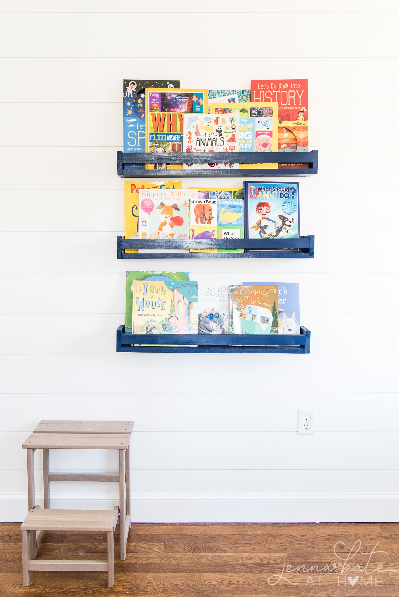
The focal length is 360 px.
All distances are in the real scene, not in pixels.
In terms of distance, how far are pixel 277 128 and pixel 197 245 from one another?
55 centimetres

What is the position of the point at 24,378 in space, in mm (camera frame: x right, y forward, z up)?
(-754, 1552, -346)

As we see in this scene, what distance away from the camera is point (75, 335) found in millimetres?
1537

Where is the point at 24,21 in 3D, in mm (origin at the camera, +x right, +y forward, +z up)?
(-687, 1409, 1085)

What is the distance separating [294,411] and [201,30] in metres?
1.61

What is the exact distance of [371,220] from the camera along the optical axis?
1495 millimetres

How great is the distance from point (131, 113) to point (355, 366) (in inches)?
54.8

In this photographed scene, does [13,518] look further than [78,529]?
Yes

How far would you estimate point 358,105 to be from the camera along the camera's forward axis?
57.0 inches

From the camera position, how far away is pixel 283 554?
1415mm

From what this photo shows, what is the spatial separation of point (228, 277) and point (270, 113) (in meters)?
0.65

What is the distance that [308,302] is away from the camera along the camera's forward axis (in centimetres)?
152

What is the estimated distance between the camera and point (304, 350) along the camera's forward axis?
1422 mm

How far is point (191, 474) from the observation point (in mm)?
1586

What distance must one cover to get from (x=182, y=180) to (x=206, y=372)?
812 mm

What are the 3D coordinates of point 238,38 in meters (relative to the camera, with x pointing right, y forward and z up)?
(0.15, 1.41, 1.02)

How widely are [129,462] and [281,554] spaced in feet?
2.31

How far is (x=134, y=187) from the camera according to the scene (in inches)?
56.3

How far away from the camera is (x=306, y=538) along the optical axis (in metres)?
1.50

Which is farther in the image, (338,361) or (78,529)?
(338,361)
